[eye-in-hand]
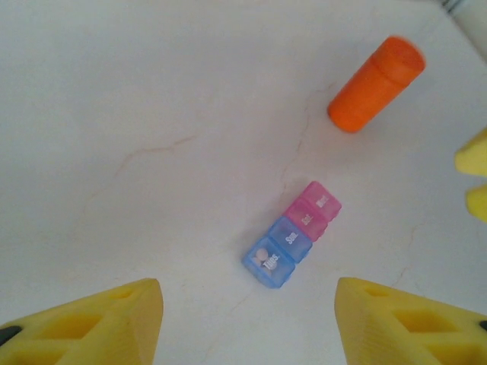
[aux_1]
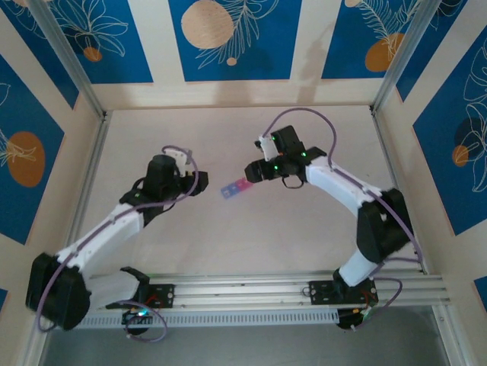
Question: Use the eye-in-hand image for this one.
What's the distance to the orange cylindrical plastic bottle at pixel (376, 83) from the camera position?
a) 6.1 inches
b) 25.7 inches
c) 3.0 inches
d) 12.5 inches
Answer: d)

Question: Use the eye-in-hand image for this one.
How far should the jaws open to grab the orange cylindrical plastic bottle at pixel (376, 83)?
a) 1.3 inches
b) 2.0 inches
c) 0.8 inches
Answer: b)

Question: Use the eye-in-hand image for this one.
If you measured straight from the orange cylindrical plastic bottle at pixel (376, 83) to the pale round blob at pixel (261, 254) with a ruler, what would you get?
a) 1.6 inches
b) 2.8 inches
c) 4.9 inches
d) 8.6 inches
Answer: d)

